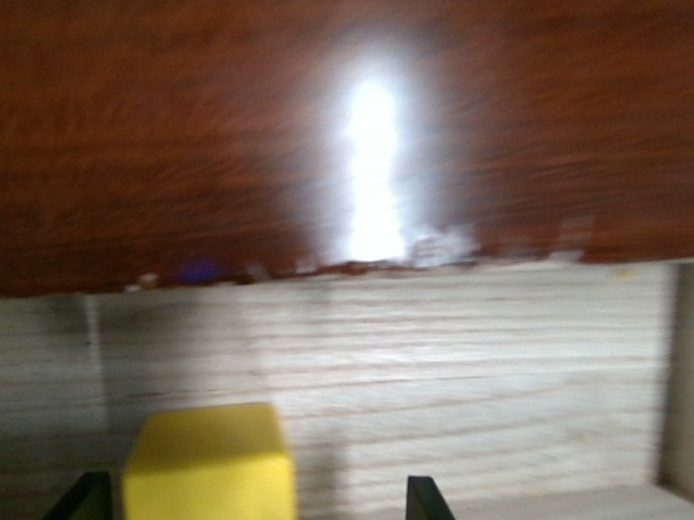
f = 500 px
Estimate the sideways and vertical offset of the drawer seen at [463, 368] from the gripper's line of sight.
(A) left 3.1 inches, down 1.1 inches
(B) right 3.1 inches, up 1.1 inches
(C) left 3.1 inches, up 1.1 inches
(D) right 3.1 inches, down 1.1 inches
-> B
How far must I push the gripper forward so the fingertips line up with the drawer seen at [463, 368]?
(A) 4.2 inches
(B) 1.7 inches
(C) 2.7 inches
-> B
